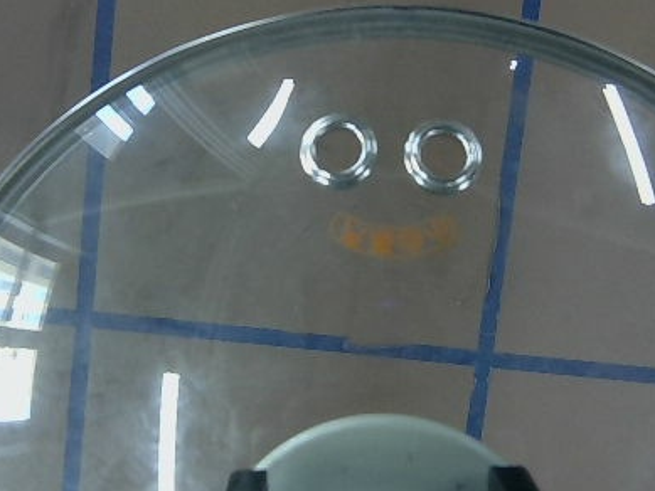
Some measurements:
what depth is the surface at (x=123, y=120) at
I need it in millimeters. Looks like 212 millimeters.
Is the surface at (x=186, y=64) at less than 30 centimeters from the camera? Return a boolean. true
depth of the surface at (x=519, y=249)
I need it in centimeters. That's 43.6 centimeters.
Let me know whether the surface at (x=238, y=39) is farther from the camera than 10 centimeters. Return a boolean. true
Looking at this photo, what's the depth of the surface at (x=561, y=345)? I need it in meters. The surface at (x=561, y=345) sits about 0.447 meters away.
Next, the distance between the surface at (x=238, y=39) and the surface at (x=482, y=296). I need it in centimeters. Around 26.2 centimeters.
